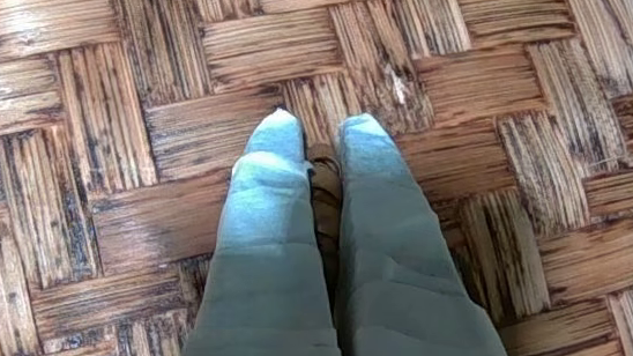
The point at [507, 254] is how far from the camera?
0.142 m
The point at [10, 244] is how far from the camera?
0.126 m
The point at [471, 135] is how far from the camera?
0.144 m
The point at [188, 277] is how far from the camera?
0.132 m
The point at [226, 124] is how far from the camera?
0.135 m
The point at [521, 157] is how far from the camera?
0.145 m
